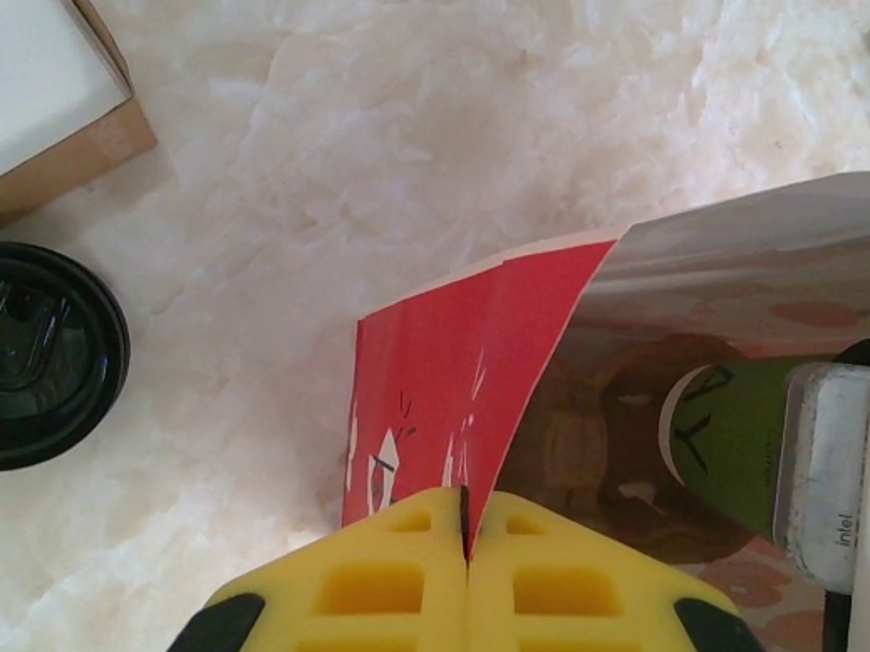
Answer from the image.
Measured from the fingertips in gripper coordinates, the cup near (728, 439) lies 9.2 cm to the right, 8.0 cm down and 11.7 cm forward.
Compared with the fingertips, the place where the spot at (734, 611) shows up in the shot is lower.
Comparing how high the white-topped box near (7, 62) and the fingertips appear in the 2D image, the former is higher.
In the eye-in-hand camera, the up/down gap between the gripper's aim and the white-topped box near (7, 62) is 3.8 cm up.
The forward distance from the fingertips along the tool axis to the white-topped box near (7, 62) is 19.9 cm.
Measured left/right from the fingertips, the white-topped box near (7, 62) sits 18.3 cm to the left.
